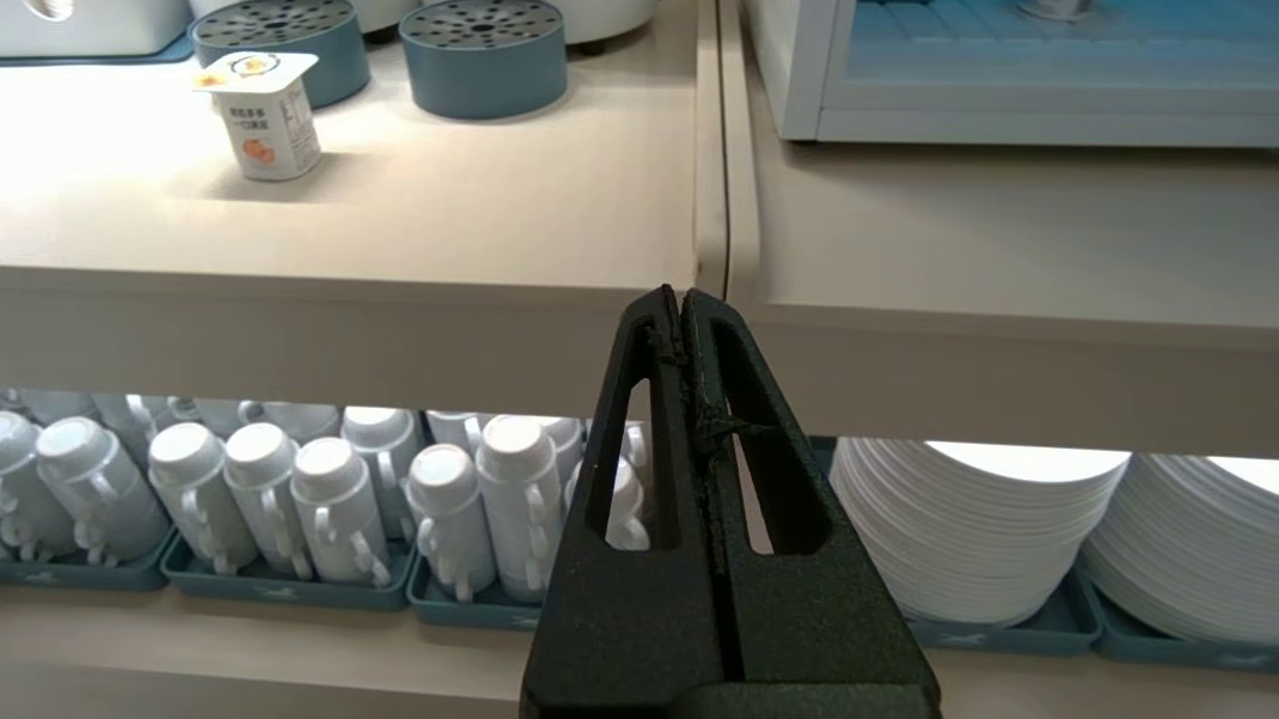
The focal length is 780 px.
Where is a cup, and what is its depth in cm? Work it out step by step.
Location: (259, 116)
Edges: (255, 50), (260, 179)
Apparent size = √((260 - 255)² + (179 - 50)²) = 129 px
True size ≈ 7.9 cm
Depth = focal length × true size / apparent size = 780 × 7.9 / 129 = 47.8 cm
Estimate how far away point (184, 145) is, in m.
0.524
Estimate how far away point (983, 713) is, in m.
0.725
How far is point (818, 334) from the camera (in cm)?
39.7
